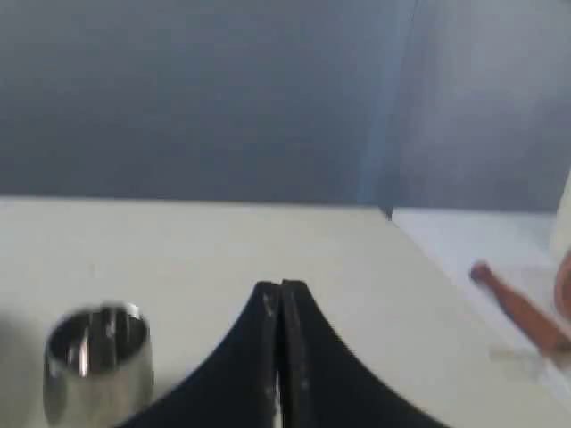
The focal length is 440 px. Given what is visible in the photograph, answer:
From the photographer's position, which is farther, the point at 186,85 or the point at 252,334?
the point at 186,85

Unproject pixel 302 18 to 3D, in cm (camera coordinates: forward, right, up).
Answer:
(90.7, 3.8, 36.4)

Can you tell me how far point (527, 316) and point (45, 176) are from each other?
868mm

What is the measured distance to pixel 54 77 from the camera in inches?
32.42

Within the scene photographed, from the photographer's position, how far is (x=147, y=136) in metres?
0.90

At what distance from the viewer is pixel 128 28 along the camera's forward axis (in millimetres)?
823

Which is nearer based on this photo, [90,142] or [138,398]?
[138,398]

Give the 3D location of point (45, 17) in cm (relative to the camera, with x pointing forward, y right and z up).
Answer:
(78.6, -42.4, 31.6)

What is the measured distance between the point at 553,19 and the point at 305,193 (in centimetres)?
60.0

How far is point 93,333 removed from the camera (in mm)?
336

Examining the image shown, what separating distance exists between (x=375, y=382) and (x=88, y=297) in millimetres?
453

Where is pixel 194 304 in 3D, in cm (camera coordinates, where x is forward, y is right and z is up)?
(47.4, -9.6, -11.7)

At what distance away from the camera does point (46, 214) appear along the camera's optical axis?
612 millimetres

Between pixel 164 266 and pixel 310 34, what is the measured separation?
606 mm

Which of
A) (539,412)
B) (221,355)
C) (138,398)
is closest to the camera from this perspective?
(221,355)

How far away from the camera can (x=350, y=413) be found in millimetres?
62

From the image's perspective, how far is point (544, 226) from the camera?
84.7 centimetres

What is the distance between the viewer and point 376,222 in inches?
29.28

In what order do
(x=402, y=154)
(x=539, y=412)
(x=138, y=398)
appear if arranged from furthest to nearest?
(x=402, y=154) → (x=539, y=412) → (x=138, y=398)

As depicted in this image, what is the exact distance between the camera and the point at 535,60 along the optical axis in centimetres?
86.8

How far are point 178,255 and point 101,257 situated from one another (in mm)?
91

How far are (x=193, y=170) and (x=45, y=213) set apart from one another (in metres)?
0.37
